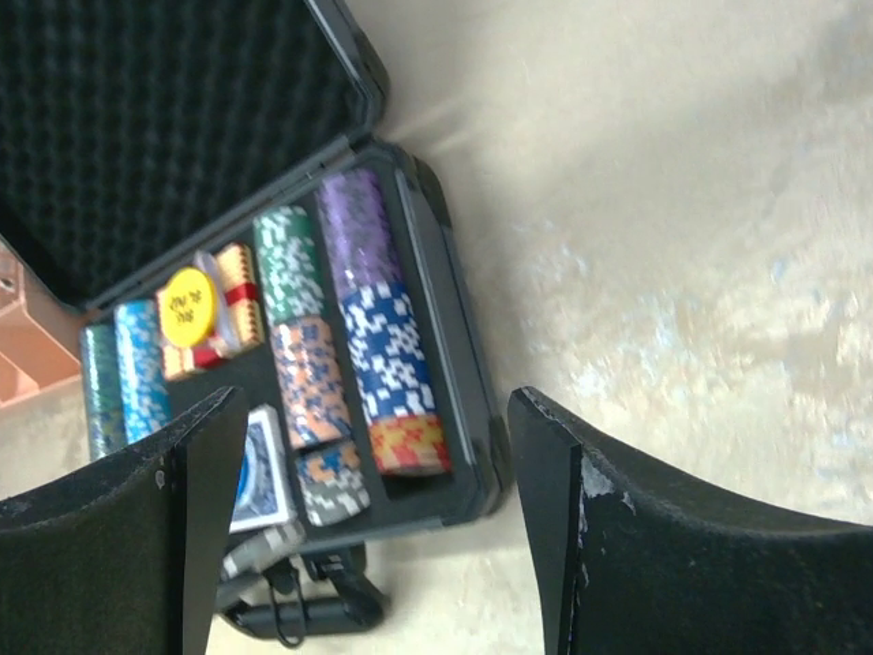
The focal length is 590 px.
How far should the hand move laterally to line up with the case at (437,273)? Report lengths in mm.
30 mm to the right
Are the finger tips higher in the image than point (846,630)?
yes
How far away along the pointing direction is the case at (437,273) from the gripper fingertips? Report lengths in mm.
roughly 138 mm
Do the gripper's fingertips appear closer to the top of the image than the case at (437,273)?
no
